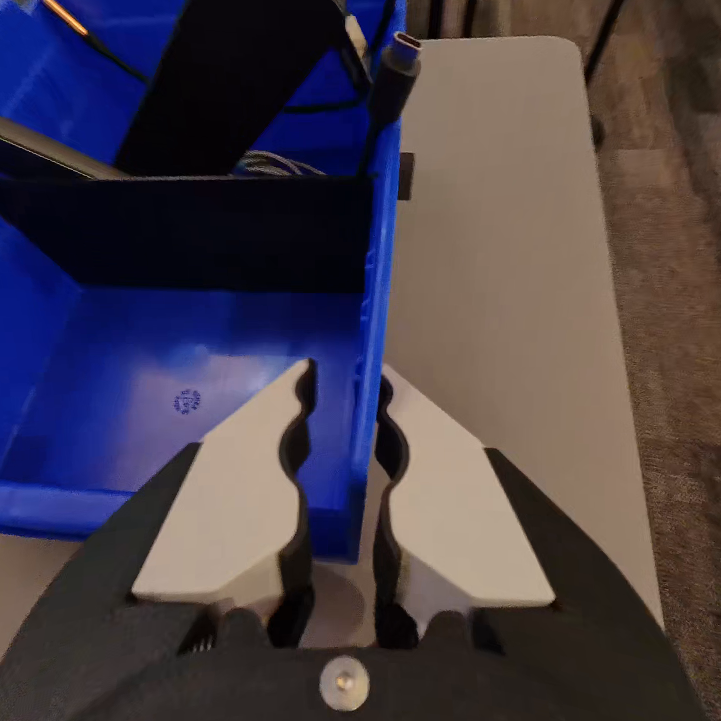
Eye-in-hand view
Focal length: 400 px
### From where the camera stands, is the grey table at (512,289) or the black divider at (200,232) closer?
The black divider.

### From where the camera stands, is the blue bin at (18,341) or the loose USB-C plug at (400,61) closer?
The loose USB-C plug.

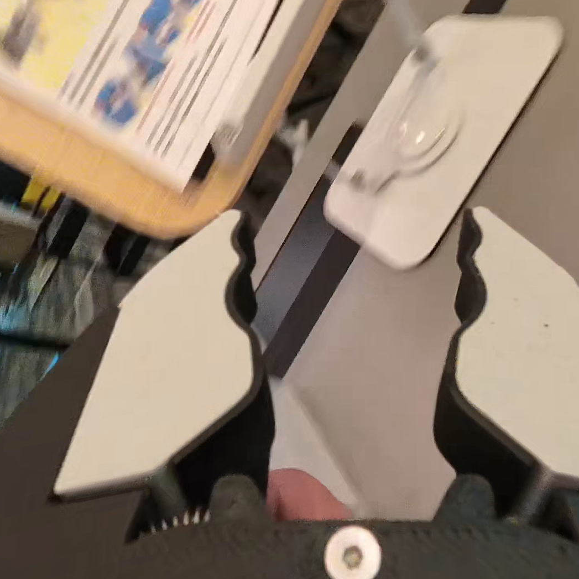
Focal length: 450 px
### From where the camera stands, is the wooden board at (74,169) or the surface at (479,431) closer?
The surface at (479,431).

### From where the camera stands, is the surface at (463,161) or the surface at (339,107) closer?
The surface at (463,161).

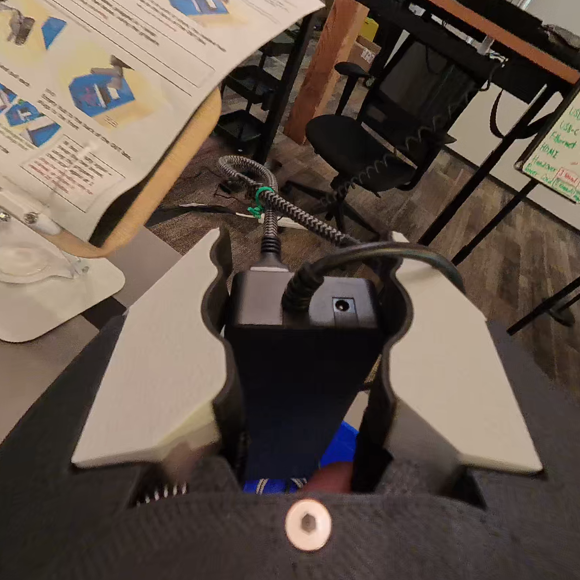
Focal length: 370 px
### From where the camera stands, is the black USB hub at (299,345) or the surface at (7,26) closer?
The black USB hub at (299,345).

### From where the camera stands, is the surface at (292,2) or the wooden stand at (198,140) closer?
The wooden stand at (198,140).

